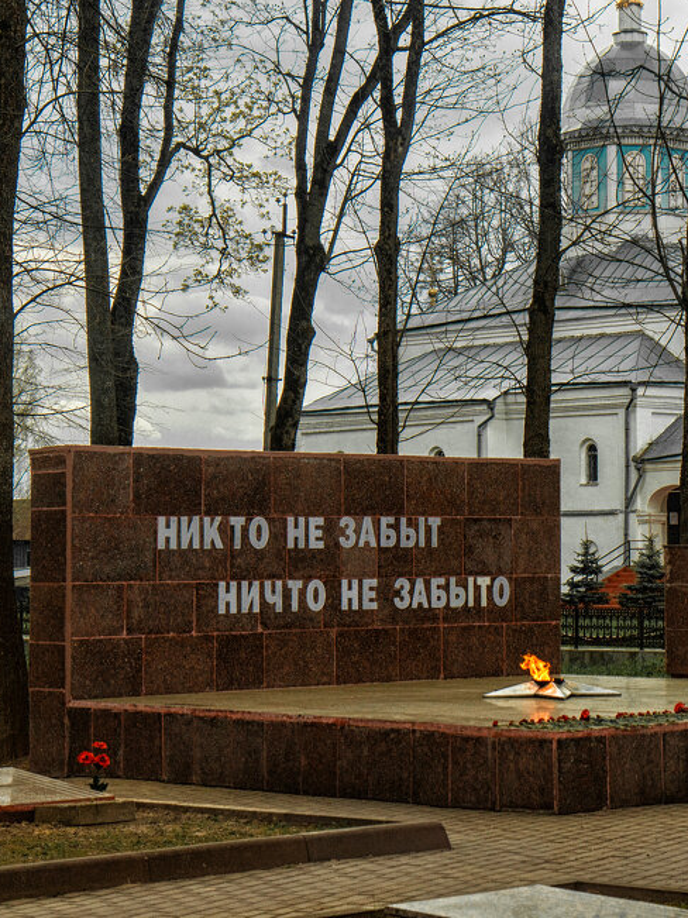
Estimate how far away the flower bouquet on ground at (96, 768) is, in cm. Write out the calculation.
Opposite edges: (95, 741), (95, 791)
Actual span ≈ 28.6 cm
Span in the image = 791 - 741 = 50 px
Focal length ≈ 1760 px
Depth = focal length × actual span / span in the image = 1760 × 28.6 / 50 = 1006.7 cm
